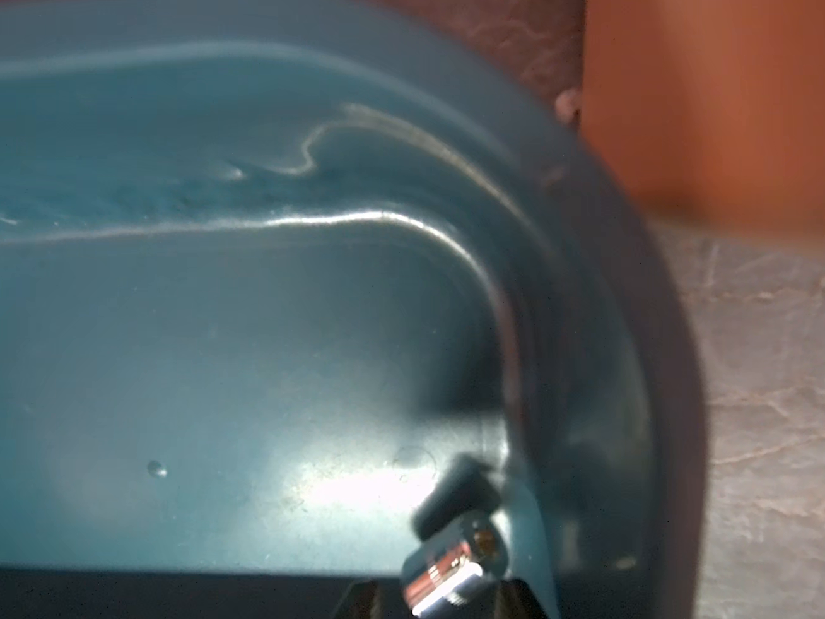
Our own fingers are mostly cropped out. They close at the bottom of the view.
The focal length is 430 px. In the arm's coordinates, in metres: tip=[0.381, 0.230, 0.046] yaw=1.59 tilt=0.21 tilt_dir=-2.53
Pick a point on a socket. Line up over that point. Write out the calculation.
Socket: pixel (450, 570)
Spot straight below the gripper: (443, 540)
Error right in the picture ≈ 0.003 m
Error up in the picture ≈ -0.007 m
Picture right, in the arm's axes = (cos(yaw), sin(yaw)) = (cos(1.59), sin(1.59)) = (-0.019, 1.000)
Picture up, in the arm's axes = (-sin(yaw), cos(yaw)) = (-1.000, -0.019)
Move = error right * picture right + error up * picture up = 0.003 * (-0.019, 1.000) + (-0.007) * (-1.000, -0.019) = (0.007, 0.003) m
Target = tip + move = (0.381, 0.230) + (0.007, 0.003) = (0.388, 0.233) m
Distance to move = sqrt(0.007^2 + 0.003^2) = 0.008 m
Lined up already (within 0.02 m)? 0.008 < 0.02, so yes
